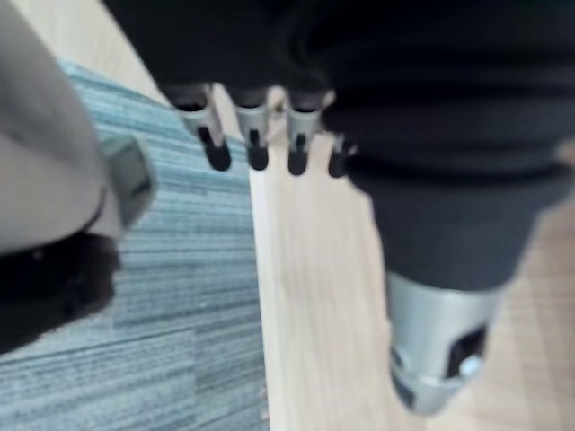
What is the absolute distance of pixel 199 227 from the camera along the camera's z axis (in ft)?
1.42

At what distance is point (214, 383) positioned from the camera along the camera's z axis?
399 millimetres

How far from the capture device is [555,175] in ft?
0.13

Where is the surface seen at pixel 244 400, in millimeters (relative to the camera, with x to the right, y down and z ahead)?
(-76, 274, 422)

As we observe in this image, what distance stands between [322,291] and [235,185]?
0.796 ft

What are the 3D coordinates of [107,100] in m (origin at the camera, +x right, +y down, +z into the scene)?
(-0.268, -0.178, 0.393)

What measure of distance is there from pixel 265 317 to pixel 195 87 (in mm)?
424

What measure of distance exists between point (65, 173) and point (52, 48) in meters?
0.38

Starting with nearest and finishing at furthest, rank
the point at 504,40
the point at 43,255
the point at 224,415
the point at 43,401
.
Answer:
the point at 504,40 → the point at 43,255 → the point at 43,401 → the point at 224,415

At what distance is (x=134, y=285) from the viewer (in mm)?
364

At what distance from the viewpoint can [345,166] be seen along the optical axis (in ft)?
0.19

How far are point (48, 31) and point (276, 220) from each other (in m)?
0.35

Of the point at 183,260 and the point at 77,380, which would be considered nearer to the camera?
the point at 77,380

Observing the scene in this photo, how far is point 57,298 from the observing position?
67 mm

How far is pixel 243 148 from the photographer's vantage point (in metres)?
0.51

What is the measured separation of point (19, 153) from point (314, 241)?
44.5 centimetres

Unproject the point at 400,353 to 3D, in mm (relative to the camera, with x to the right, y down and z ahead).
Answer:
(23, 28, 59)

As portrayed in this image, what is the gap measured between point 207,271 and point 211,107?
355 millimetres

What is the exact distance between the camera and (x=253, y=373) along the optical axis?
438 mm

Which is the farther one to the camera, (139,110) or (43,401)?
(139,110)

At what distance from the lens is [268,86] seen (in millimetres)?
68

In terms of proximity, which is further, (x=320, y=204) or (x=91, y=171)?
(x=320, y=204)

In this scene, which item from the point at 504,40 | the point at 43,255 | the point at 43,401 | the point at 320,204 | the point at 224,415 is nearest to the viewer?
the point at 504,40
